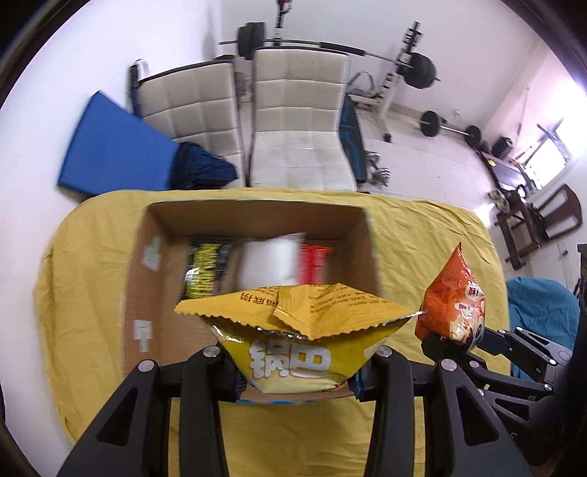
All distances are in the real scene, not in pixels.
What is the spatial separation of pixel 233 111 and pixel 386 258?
740 millimetres

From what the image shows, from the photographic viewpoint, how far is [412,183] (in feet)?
4.99

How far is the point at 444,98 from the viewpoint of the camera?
1.60 m

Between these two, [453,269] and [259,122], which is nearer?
[453,269]

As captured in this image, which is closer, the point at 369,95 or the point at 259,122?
the point at 259,122

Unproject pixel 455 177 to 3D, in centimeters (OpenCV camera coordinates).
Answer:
(153.5, -69.7, 166.5)

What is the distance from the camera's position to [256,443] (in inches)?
10.66

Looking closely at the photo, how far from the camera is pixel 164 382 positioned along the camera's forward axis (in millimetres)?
63

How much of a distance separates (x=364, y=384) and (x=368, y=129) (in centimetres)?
208.5

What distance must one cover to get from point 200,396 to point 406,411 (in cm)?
6.2

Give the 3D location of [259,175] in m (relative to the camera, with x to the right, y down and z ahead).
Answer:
(-0.134, -0.293, 0.847)

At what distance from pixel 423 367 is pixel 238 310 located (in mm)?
76

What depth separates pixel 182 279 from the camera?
35.6 centimetres

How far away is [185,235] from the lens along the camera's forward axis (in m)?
0.38

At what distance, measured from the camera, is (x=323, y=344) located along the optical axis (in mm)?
69

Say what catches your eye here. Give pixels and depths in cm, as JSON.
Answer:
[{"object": "yellow snack bag", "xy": [294, 330], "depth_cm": 6.7}, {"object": "cardboard box", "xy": [257, 217], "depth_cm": 33.6}]

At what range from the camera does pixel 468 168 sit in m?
1.77

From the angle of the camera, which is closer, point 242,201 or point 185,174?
point 242,201
